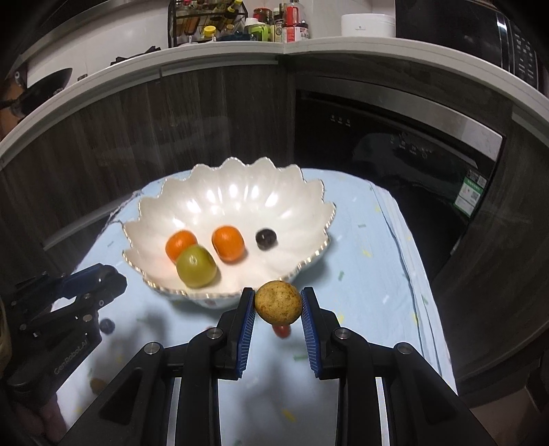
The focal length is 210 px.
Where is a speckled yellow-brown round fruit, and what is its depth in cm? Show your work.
Location: (277, 301)
Endpoints: (278, 280), (278, 325)
Apparent size = 325 - 280 = 45 px
Actual size ≈ 2.5 cm
Depth = focal length · actual size / apparent size = 210 · 2.5 / 45 = 11.7 cm
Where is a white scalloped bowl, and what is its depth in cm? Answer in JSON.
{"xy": [258, 196], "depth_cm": 35.8}
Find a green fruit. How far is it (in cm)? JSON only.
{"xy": [197, 268], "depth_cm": 21.7}
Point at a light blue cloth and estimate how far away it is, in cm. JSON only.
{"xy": [370, 278], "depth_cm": 25.0}
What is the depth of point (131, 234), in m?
0.236
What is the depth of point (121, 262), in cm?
27.0
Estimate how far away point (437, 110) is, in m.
0.249
